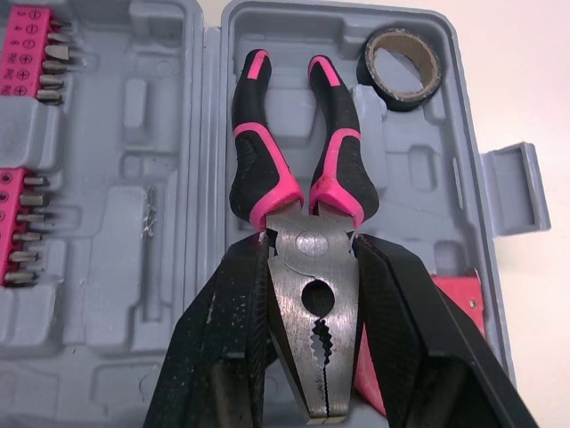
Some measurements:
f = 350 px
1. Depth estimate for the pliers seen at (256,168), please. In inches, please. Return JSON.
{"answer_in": 4.4}
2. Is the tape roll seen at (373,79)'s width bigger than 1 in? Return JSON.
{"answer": true}
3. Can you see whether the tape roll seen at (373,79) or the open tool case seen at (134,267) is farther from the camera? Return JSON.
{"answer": "tape roll"}
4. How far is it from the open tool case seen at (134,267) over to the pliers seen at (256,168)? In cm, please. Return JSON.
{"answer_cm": 6.4}
